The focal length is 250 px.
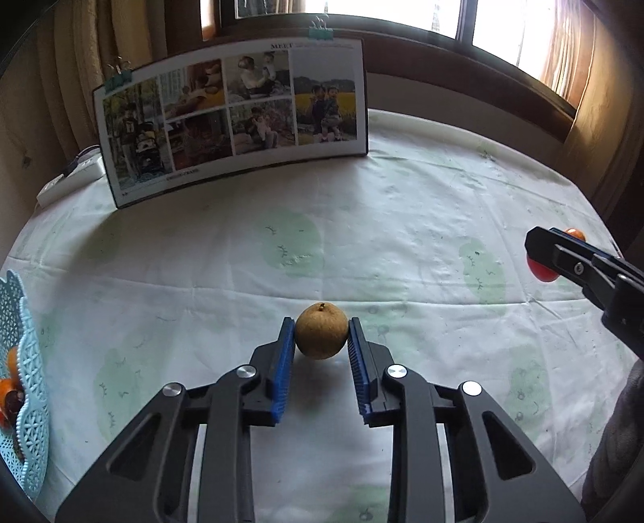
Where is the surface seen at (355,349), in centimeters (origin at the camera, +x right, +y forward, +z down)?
(1.4, 9.2, 3.3)

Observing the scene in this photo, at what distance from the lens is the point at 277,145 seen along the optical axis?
0.752 feet

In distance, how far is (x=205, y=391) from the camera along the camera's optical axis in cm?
7.0

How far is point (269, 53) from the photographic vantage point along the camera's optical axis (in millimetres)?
171

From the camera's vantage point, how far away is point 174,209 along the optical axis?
19.8cm

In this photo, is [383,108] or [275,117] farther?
[383,108]

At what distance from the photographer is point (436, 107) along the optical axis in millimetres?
500

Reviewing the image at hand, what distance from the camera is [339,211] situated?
0.198 meters

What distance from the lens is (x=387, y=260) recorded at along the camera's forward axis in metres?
0.168

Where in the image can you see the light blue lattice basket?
[24,362]

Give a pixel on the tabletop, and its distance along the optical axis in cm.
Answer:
(402, 225), 19.1 cm

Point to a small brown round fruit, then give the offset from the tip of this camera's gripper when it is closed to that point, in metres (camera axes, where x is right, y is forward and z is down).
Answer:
(322, 330), offset (0.002, -0.025, -0.006)

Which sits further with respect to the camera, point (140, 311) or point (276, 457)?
point (140, 311)

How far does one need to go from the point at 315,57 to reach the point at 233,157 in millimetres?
135

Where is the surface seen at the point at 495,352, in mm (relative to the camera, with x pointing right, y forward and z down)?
(116, 125, 58)

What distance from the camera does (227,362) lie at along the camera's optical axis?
0.121 meters

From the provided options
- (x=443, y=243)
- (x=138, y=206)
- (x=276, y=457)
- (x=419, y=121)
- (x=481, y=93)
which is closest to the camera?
(x=276, y=457)

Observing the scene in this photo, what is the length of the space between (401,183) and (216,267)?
0.612 ft

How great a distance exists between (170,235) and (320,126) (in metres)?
0.181

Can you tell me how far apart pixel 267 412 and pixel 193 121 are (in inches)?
9.62
